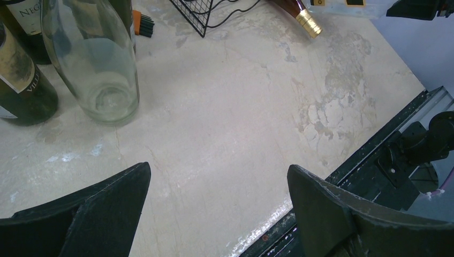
<question>Along the approach axis only, how far from the fingertips to the white label at (24, 10)? [centimetres]</question>
<answer>I'd say 20.4 centimetres.</answer>
<question>Along the approach axis only, how far from the fingertips to the bottle at (95, 67)? [centimetres]</question>
<answer>The bottle at (95, 67): 11.8 centimetres.</answer>
<question>how much to nudge the hand left or right for the bottle at (95, 67)
[centimetres]</question>
<answer>Maybe 12.7 centimetres to the left.</answer>
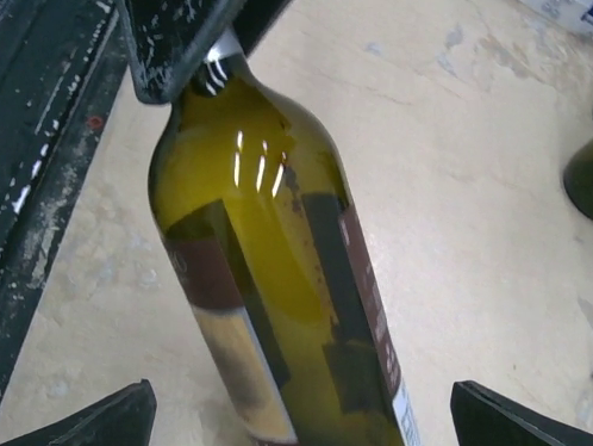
<question>Along the approach axis only, how far from the fingertips to the bottle at (247, 183)? [centimetres]</question>
<answer>I'd say 5.6 centimetres.</answer>
<question>how much to nudge the hand left or right for the bottle at (247, 183)
[centimetres]</question>
<answer>Maybe 1.7 centimetres to the left.</answer>
